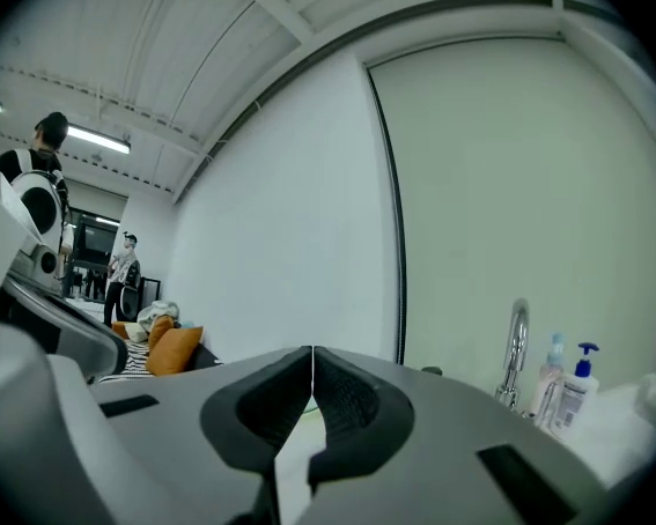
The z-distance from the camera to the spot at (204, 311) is 977 mm.
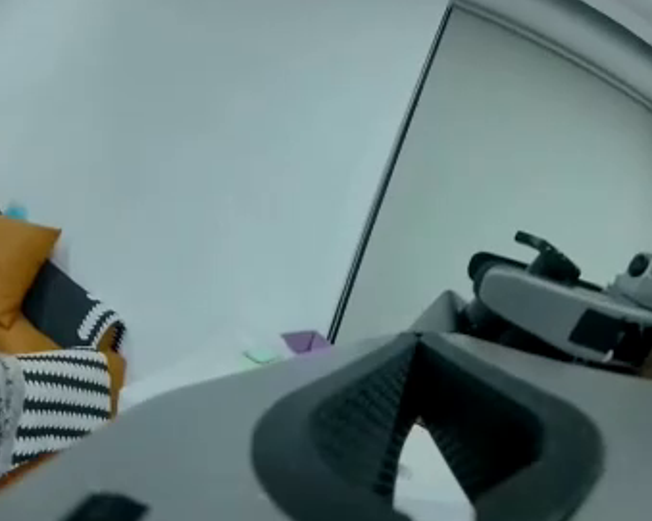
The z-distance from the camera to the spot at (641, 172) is 898 mm.
